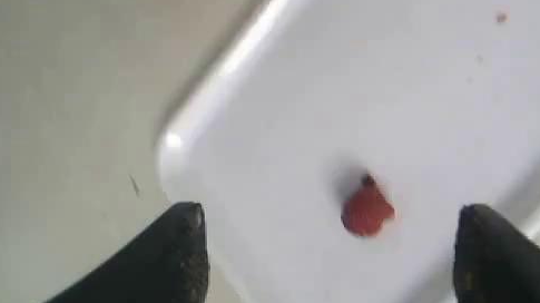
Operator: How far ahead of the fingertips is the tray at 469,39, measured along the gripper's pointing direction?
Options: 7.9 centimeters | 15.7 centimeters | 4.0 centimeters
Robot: 15.7 centimeters
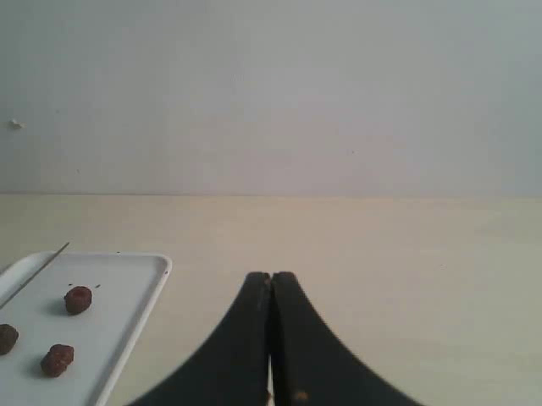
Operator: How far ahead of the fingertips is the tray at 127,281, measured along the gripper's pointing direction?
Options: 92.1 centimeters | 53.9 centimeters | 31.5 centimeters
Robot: 31.5 centimeters
